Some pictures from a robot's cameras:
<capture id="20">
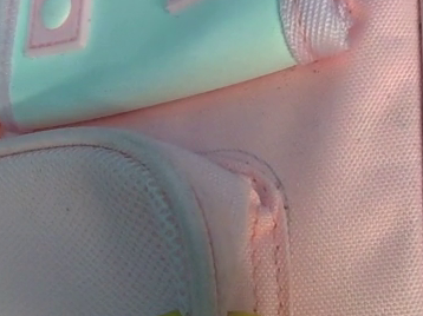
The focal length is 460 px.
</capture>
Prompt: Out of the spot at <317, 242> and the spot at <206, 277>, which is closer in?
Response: spot at <206, 277>

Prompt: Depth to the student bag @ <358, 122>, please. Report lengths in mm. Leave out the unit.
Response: 117

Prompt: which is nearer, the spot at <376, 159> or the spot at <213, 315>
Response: spot at <213, 315>

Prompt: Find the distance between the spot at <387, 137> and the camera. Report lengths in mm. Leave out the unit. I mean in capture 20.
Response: 116

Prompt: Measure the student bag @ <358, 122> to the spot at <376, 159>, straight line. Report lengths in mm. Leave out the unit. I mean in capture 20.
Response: 10

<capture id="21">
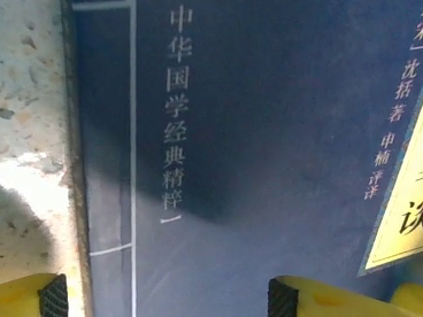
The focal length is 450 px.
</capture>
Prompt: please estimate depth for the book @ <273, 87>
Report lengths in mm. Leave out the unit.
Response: 93

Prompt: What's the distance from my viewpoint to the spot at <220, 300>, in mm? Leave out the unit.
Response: 121

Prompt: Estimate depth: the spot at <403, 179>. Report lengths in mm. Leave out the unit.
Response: 131

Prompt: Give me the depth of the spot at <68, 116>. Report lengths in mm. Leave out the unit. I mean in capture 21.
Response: 79

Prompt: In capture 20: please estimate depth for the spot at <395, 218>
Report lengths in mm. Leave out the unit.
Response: 111

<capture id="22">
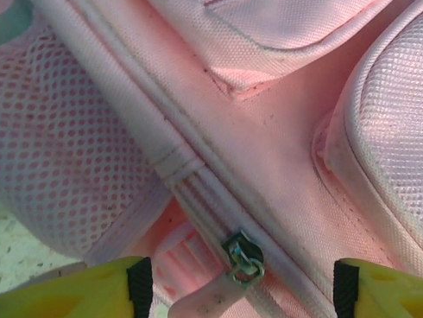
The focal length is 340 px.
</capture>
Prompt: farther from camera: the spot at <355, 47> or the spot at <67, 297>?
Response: spot at <355, 47>

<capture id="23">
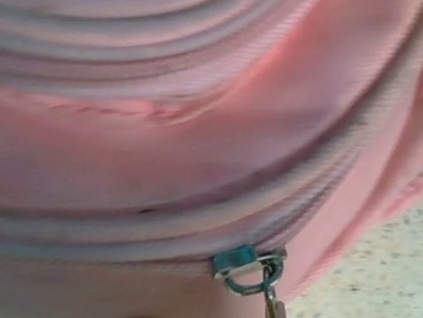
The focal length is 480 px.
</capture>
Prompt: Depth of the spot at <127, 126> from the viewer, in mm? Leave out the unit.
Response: 140

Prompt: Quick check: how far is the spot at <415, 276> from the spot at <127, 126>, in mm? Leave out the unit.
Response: 160

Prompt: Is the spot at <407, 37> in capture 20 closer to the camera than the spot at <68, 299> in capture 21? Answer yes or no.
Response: No.

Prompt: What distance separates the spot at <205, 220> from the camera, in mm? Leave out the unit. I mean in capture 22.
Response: 98

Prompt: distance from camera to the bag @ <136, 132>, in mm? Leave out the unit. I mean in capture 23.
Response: 141

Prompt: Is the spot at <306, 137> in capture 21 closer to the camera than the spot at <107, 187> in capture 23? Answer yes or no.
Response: Yes.

